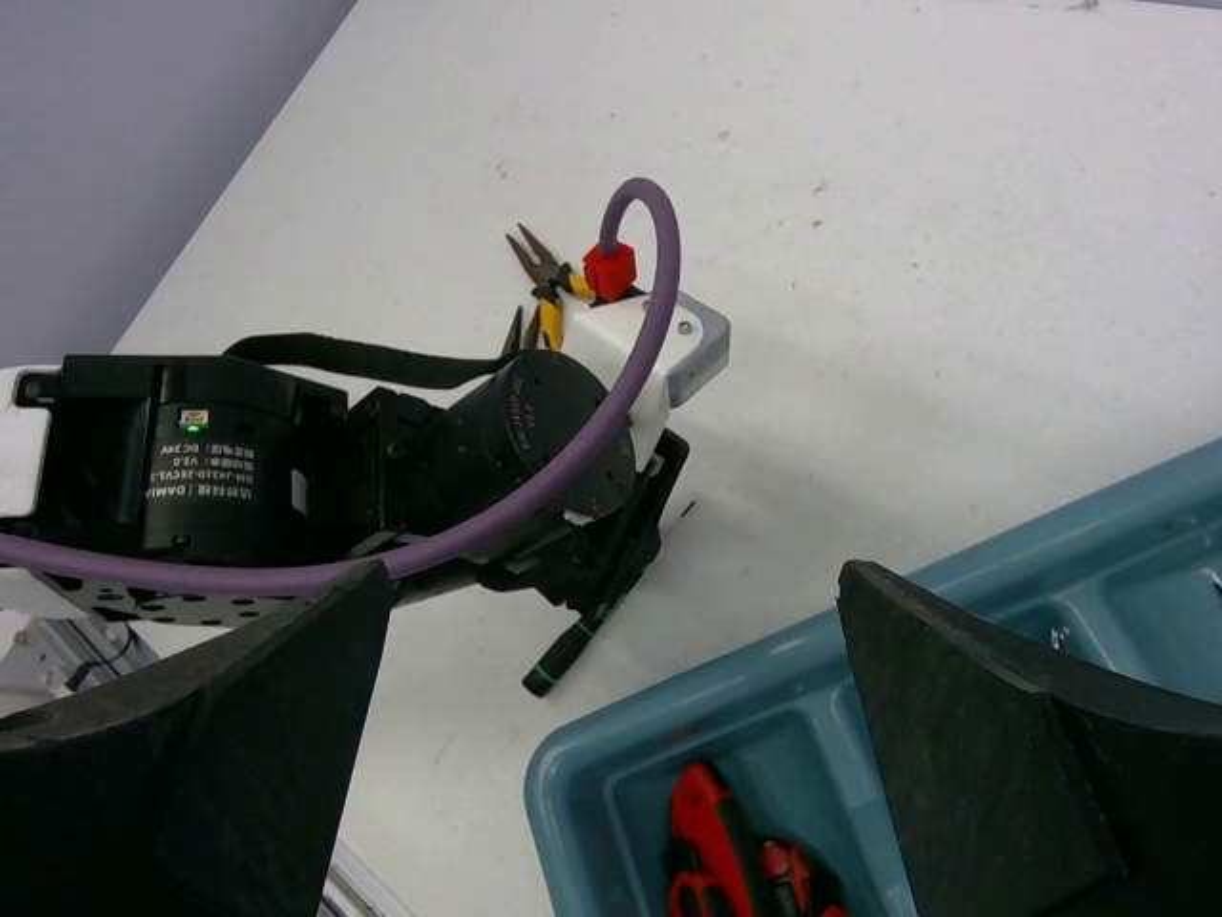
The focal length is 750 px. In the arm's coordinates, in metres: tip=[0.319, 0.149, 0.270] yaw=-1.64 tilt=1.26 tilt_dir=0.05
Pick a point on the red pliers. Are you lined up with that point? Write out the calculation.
Red pliers: pixel (728, 870)
Spot straight below the gripper: (772, 684)
Offset right in the picture: about -0.034 m
Offset up in the picture: about -0.076 m
Picture right, in the arm's axes = (cos(yaw), sin(yaw)) = (cos(-1.64), sin(-1.64)) = (-0.069, -0.998)
Picture up, in the arm's axes = (-sin(yaw), cos(yaw)) = (0.998, -0.069)
Move = offset right * picture right + offset up * picture up = -0.034 * (-0.069, -0.998) + (-0.076) * (0.998, -0.069) = (-0.074, 0.039) m
Goal = tip + move = (0.319, 0.149) + (-0.074, 0.039) = (0.245, 0.188) m
Length of the move = sqrt((-0.074)^2 + 0.039^2) = 0.084 m
Lined up (within 0.02 m)? 0.084 >= 0.02, so no
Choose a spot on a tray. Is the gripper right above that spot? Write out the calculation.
Tray: pixel (1114, 577)
Spot straight below the gripper: (772, 684)
Offset right in the picture: about 0.144 m
Offset up in the picture: about 0.039 m
Picture right, in the arm's axes = (cos(yaw), sin(yaw)) = (cos(-1.64), sin(-1.64)) = (-0.069, -0.998)
Picture up, in the arm's axes = (-sin(yaw), cos(yaw)) = (0.998, -0.069)
Move = offset right * picture right + offset up * picture up = 0.144 * (-0.069, -0.998) + 0.039 * (0.998, -0.069) = (0.029, -0.146) m
Goal = tip + move = (0.319, 0.149) + (0.029, -0.146) = (0.348, 0.003) m
Length of the move = sqrt(0.029^2 + (-0.146)^2) = 0.149 m
Lined up (within 0.02 m)? 0.149 >= 0.02, so no
